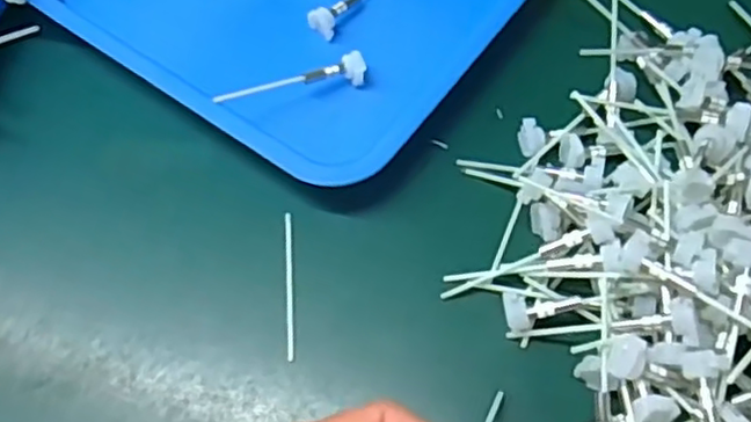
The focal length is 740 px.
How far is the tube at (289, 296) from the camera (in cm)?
37.7
